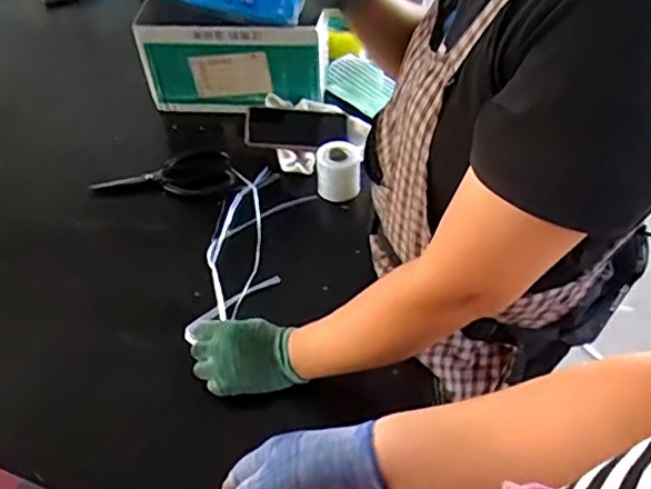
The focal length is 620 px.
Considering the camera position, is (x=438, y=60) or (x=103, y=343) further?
(x=103, y=343)

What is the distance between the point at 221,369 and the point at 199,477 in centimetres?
11.0

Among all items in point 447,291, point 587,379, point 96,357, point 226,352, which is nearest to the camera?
point 587,379

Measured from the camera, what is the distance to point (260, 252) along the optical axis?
806 millimetres

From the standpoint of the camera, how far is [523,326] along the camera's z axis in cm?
67.7

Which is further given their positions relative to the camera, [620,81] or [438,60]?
[438,60]

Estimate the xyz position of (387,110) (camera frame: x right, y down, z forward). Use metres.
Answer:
(0.068, -0.148, 0.681)

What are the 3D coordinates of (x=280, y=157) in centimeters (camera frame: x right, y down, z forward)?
(-6.6, -12.8, 90.7)

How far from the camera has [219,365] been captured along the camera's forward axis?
656 millimetres

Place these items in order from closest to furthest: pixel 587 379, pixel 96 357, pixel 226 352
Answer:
pixel 587 379
pixel 226 352
pixel 96 357

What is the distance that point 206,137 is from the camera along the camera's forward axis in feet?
3.21

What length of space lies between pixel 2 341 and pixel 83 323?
0.09 m

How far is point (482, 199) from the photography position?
459 mm

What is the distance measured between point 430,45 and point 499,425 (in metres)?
0.34

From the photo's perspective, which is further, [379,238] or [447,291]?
[379,238]

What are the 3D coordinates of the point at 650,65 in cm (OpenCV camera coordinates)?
(21.1, -11.6, 39.9)

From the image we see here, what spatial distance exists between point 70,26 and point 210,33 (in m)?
0.49

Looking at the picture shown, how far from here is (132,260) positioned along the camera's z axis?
0.82 m

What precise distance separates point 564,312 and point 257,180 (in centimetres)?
47.0

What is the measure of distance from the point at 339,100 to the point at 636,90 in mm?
617

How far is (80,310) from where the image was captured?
2.532 feet

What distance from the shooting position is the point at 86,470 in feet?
2.05

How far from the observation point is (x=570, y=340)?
738 millimetres
